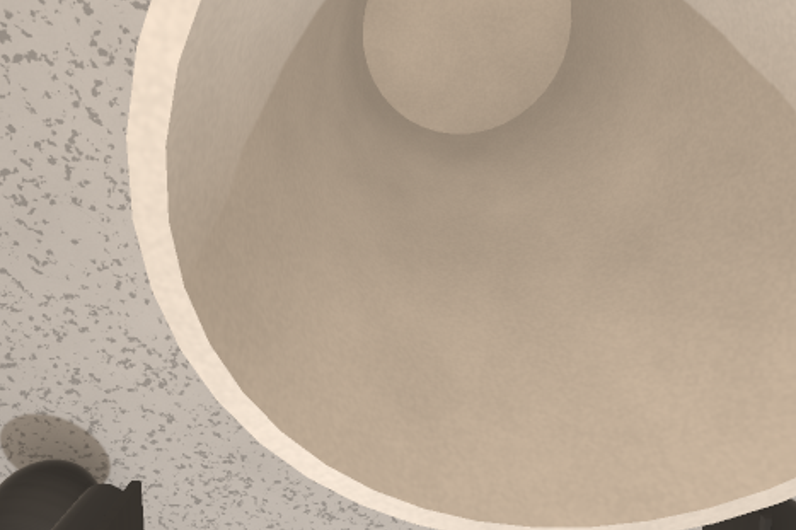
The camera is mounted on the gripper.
Question: For the fingers to point straight at the cup @ (515, 140), how much horizontal and vertical travel is needed in cm?
Answer: 2.7 to the right, 7.0 up

Question: distance from camera to the cup @ (515, 140) in cm?
Answer: 14.0

Question: Forward gap along the gripper's pointing direction between gripper tips and the ball @ (29, 510) in cm?
Answer: 9.0

Question: How far in front of the end effector tip, along its axis, is the spot at pixel (561, 246) in cm?
Answer: 1.0

